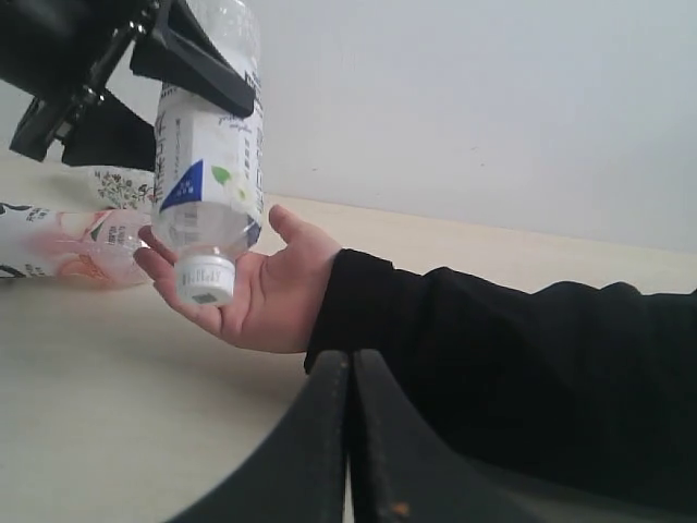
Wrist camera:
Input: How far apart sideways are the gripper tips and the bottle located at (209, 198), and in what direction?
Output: Something like 0.060 m to the left.
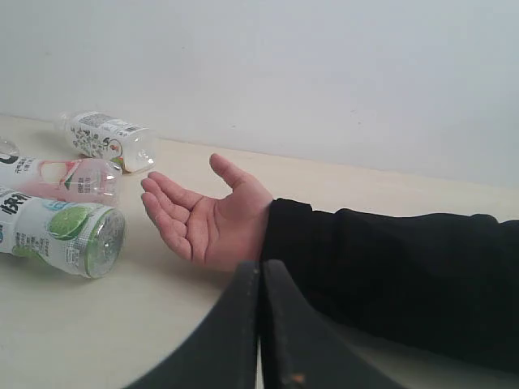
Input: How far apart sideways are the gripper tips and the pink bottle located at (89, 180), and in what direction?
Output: Something like 0.188 m to the left.
